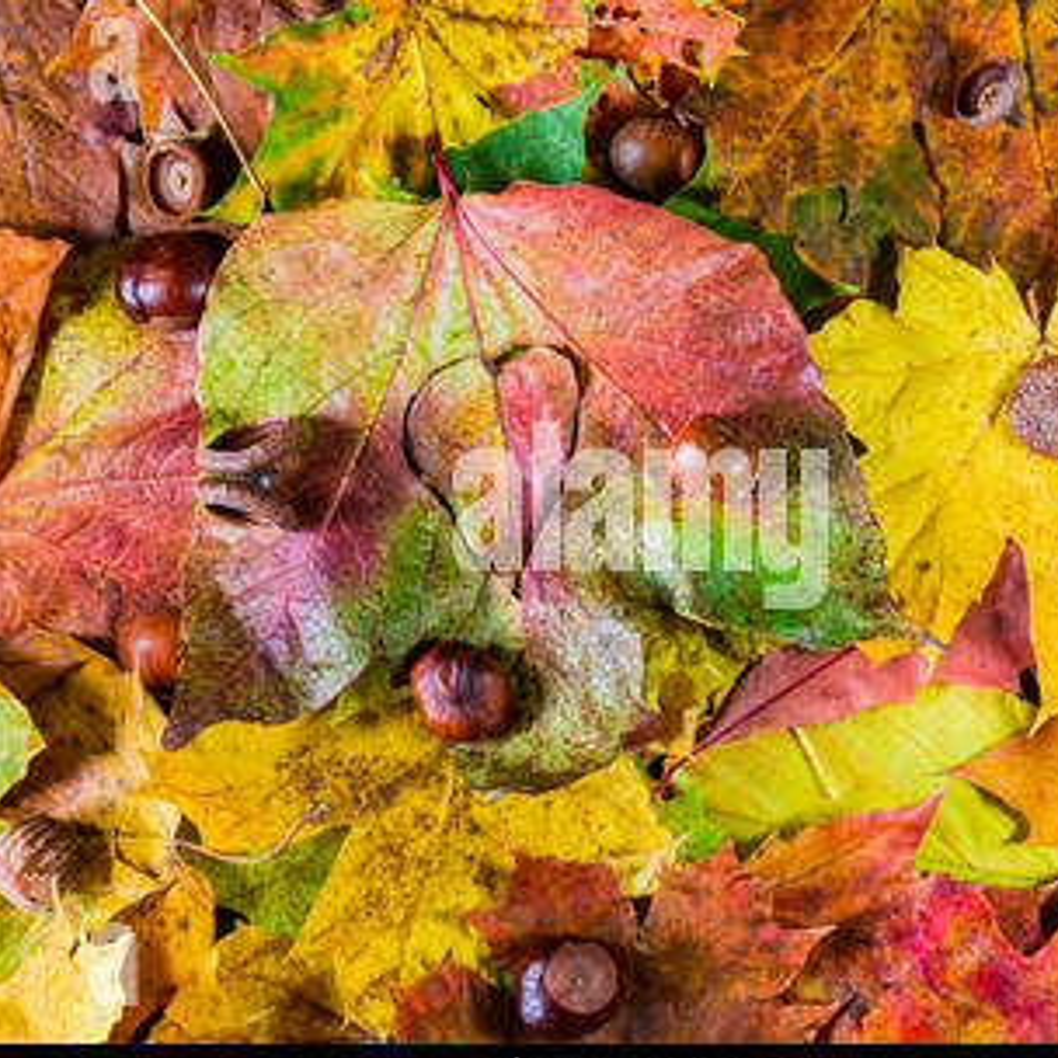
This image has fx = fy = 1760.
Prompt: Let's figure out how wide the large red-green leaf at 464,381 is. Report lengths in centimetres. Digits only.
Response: 10.8

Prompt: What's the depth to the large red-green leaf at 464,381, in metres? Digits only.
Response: 0.297

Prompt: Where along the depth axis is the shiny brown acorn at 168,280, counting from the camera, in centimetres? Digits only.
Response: 31.7

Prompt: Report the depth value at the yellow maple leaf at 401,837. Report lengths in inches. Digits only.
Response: 12.7

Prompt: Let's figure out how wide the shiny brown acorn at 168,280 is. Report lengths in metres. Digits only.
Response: 0.017

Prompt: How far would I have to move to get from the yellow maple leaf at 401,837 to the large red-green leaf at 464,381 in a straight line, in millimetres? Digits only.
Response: 86

